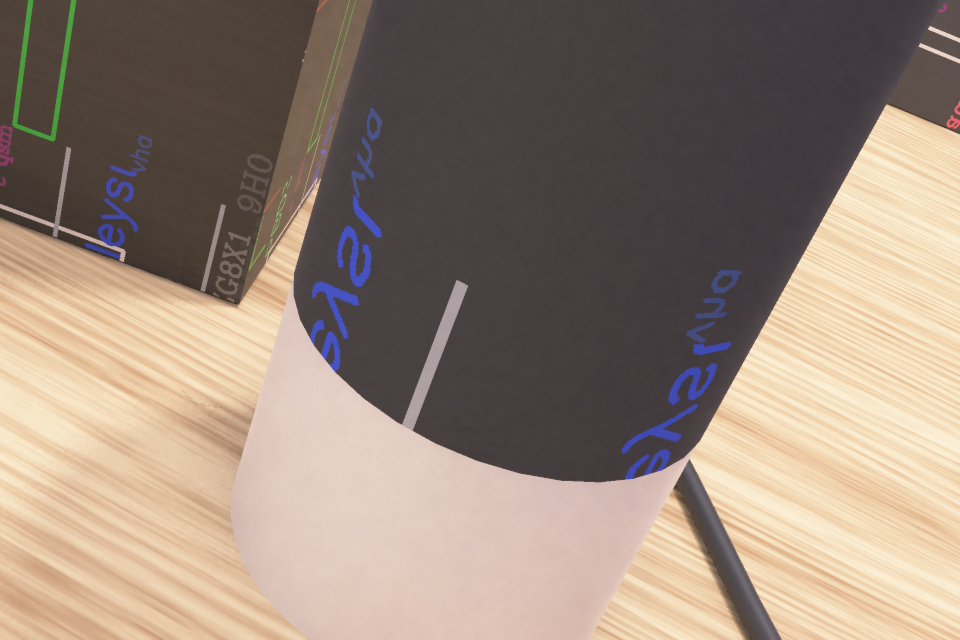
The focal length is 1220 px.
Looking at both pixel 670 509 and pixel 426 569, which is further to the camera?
pixel 670 509

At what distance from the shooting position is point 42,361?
193 mm

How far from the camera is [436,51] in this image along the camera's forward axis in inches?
4.94

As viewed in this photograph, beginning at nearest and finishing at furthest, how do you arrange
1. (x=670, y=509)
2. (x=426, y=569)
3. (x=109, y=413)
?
(x=426, y=569) < (x=109, y=413) < (x=670, y=509)

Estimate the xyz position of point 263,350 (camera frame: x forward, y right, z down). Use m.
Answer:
(0.213, -0.038, 0.005)

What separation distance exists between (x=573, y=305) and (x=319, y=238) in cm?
3.6

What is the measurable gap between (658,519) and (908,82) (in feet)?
0.973

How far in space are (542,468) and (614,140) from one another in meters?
0.042

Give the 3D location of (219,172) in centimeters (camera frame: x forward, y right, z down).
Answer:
(20.7, -4.4, -2.5)

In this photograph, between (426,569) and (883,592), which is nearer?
(426,569)

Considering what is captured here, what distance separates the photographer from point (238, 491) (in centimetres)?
17.6

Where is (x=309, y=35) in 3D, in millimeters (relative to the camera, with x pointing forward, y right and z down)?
(192, -27, -45)

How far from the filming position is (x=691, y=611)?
194mm

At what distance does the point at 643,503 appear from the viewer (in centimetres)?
15.6

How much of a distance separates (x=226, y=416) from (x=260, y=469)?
3.2cm

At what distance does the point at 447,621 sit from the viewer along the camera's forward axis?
0.157 metres

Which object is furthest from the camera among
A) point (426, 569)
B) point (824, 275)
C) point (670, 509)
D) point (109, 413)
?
point (824, 275)

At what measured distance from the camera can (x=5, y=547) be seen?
161 mm

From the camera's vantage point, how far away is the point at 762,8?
113 millimetres

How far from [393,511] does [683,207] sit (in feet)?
0.175

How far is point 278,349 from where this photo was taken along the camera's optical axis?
0.163 m

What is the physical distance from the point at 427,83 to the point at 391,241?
0.019 metres

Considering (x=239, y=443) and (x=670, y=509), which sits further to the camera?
(x=670, y=509)
